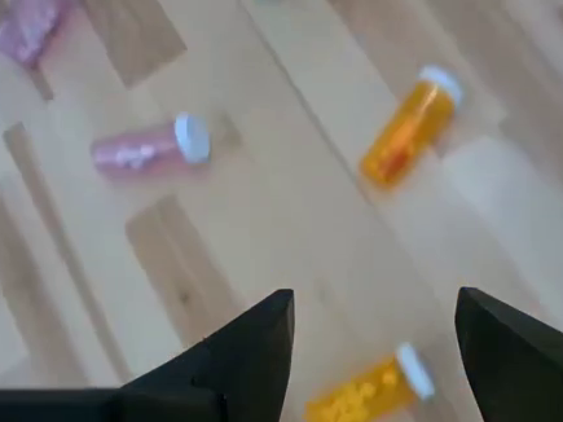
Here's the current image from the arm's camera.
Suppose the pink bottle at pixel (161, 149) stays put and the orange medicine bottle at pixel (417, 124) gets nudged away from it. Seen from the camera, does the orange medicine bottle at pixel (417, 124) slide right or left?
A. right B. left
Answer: A
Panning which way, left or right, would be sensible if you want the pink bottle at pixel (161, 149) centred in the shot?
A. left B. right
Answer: A
